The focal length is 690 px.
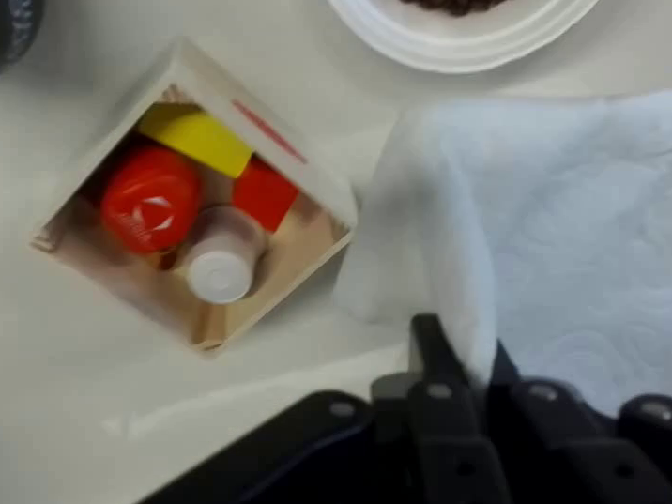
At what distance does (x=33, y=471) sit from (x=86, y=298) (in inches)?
7.29

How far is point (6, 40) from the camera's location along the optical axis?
10.89 inches

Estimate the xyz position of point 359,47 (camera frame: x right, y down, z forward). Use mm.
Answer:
(13, -114, 391)

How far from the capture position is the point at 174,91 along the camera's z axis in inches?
13.18

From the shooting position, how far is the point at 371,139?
0.422 metres

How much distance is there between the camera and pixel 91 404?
513 mm

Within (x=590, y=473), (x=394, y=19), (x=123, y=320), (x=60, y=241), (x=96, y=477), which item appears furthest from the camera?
(x=96, y=477)

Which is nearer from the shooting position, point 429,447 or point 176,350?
point 429,447

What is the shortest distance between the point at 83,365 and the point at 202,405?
95mm

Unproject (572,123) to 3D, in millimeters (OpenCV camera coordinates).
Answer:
(54, -29, 161)

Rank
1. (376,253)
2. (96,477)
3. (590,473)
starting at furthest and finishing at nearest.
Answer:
(96,477)
(376,253)
(590,473)

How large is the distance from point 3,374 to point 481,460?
18.63 inches

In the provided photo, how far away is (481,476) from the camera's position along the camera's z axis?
94mm

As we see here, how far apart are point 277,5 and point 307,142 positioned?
0.263ft

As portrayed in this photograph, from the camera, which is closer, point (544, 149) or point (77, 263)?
point (544, 149)

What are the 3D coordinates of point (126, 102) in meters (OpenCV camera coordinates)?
(-0.115, -0.082, 0.381)

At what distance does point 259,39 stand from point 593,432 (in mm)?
318

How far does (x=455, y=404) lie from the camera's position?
4.82 inches

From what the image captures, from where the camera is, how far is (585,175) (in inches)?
6.60

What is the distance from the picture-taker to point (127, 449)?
54.4 cm

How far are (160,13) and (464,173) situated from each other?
26.3 centimetres

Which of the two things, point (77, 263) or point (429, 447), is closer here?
point (429, 447)

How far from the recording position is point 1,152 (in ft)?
1.312
